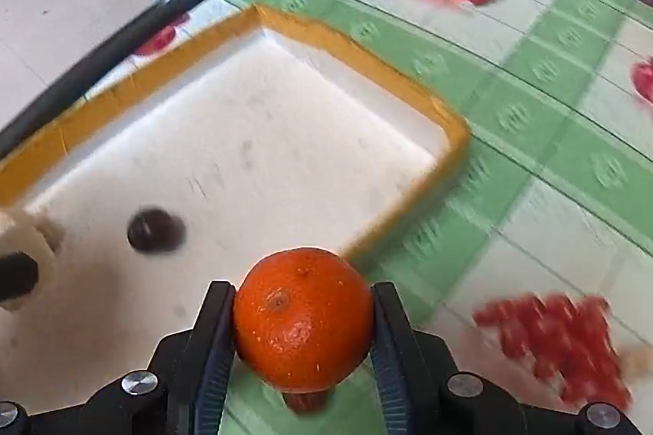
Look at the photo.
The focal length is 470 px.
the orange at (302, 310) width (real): 3.3 centimetres.
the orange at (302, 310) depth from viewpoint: 9.8 centimetres.
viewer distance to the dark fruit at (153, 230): 23.9 centimetres.
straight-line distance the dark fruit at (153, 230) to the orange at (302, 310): 16.1 centimetres.
